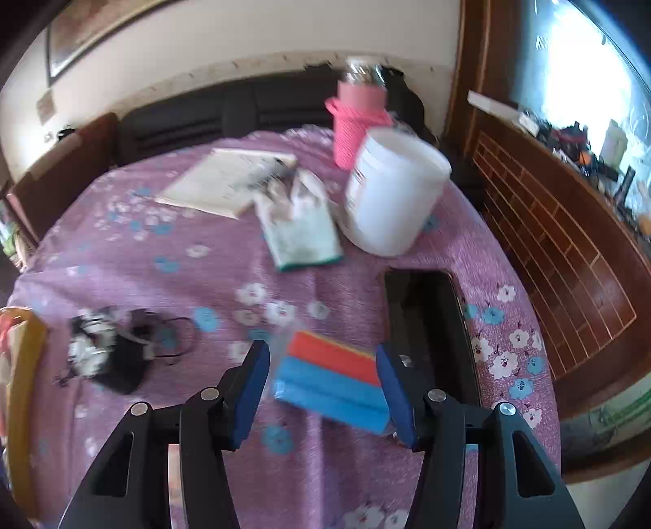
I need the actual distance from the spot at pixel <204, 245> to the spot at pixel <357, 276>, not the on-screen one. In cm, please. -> 17.8
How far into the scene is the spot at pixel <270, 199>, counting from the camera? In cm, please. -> 29.6
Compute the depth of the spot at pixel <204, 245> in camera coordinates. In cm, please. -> 26.9
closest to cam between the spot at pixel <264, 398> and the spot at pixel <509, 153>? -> spot at pixel <264, 398>
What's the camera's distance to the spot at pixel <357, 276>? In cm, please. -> 23.5
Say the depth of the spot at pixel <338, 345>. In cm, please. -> 17.2
